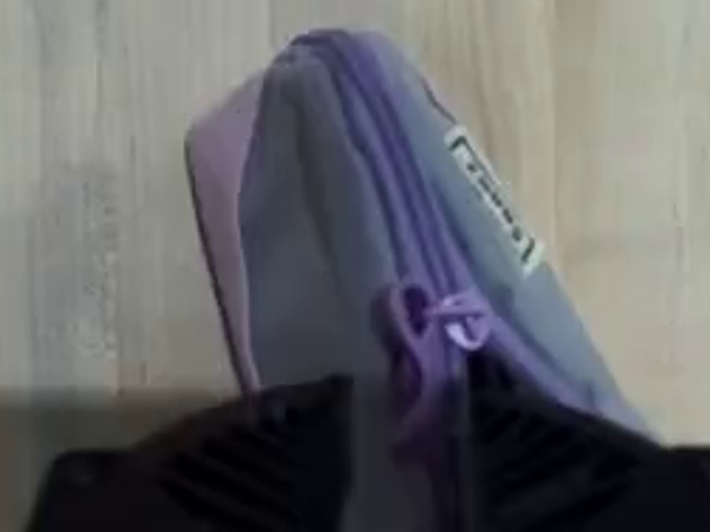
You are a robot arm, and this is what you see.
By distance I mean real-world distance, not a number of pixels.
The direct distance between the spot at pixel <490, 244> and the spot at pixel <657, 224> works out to five inches.
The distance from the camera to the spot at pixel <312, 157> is nine inches.
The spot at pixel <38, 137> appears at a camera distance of eleven inches.
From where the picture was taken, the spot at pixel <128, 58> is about twelve inches away.
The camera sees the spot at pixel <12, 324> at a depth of eleven inches.
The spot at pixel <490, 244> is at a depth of nine inches.
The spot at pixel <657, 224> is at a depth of thirteen inches.
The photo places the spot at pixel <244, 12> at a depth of twelve inches.
